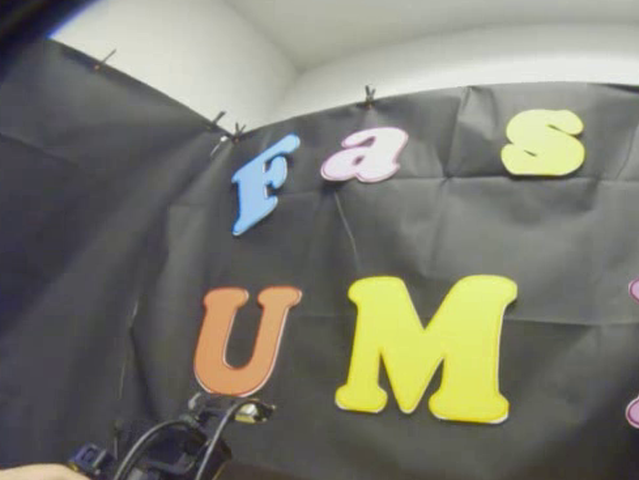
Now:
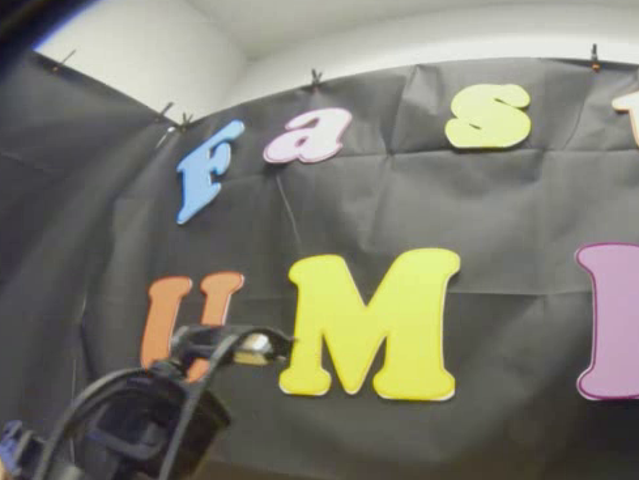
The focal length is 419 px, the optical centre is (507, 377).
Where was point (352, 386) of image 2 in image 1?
[407, 405]
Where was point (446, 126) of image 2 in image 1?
[502, 151]
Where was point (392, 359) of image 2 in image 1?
[448, 381]
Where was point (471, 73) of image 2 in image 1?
[524, 97]
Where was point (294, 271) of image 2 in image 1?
[353, 290]
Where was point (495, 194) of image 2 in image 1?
[551, 222]
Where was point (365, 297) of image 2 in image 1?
[423, 320]
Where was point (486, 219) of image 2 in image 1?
[542, 247]
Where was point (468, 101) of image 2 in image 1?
[523, 126]
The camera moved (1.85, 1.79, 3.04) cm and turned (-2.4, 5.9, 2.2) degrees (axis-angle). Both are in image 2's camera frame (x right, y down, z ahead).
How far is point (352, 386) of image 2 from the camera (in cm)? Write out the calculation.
Same point in image 1: (407, 405)
Lens distortion: too large to triangulate
Estimated depth ≈ 73.5 cm
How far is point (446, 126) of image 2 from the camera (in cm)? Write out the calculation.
Same point in image 1: (502, 151)
Lens distortion: too large to triangulate
Estimated depth ≈ 80.3 cm
